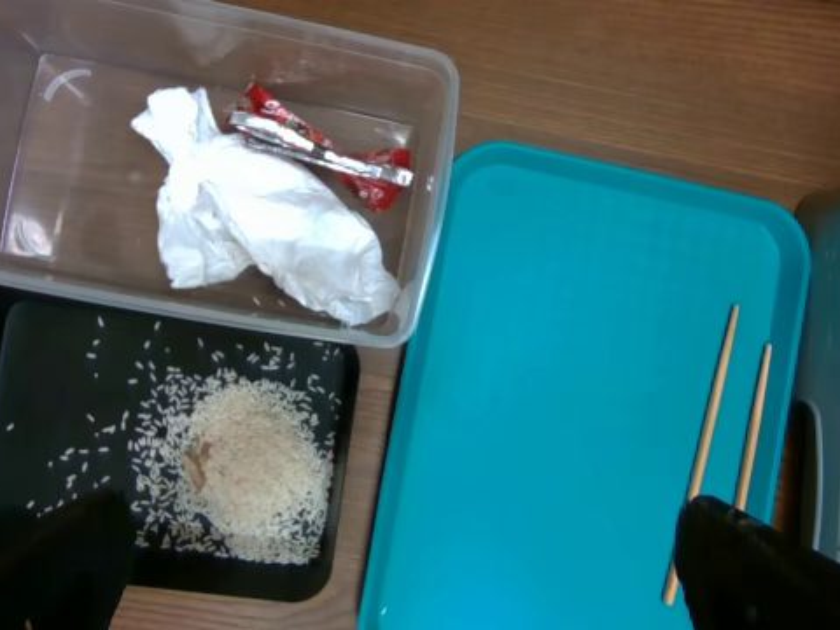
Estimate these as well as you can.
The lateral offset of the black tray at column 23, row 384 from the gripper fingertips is 279 mm to the left.
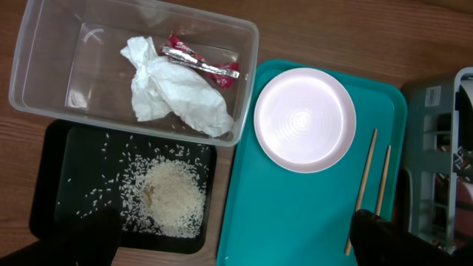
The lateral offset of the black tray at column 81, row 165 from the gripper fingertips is 267 mm to the left.
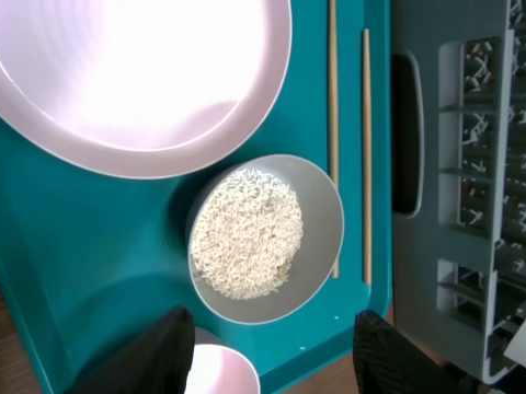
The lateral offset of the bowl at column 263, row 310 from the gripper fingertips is 9 mm to the left.
